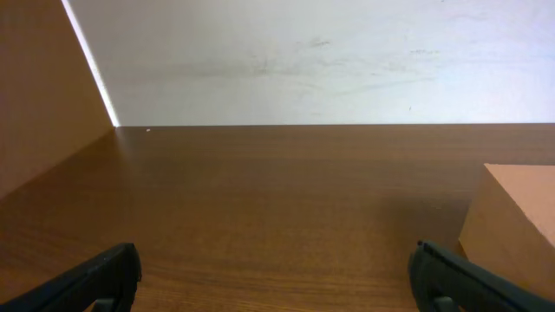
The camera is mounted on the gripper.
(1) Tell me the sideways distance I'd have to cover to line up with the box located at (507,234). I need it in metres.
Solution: 0.182 metres to the right
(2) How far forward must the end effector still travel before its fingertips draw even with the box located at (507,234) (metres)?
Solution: about 0.101 metres
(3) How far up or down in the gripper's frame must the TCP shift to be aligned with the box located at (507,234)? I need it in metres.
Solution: 0.080 metres down
